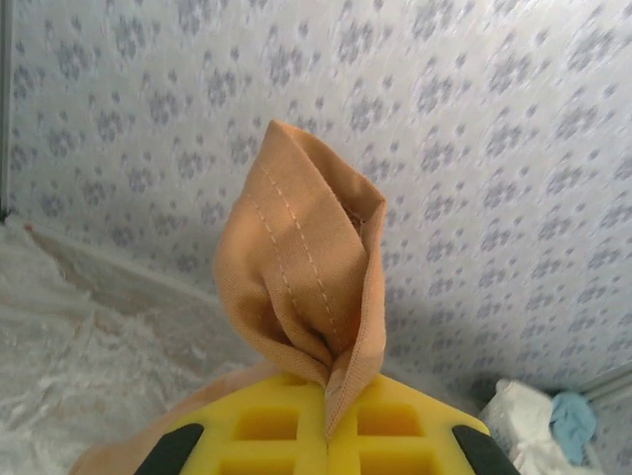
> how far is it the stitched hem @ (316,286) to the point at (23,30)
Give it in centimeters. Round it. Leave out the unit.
57
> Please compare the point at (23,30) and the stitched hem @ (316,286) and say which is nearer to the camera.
stitched hem @ (316,286)
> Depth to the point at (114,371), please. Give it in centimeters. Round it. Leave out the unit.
55
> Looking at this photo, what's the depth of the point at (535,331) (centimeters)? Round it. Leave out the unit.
75
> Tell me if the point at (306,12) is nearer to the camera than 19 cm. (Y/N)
N
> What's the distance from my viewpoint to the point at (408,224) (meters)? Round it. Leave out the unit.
0.60
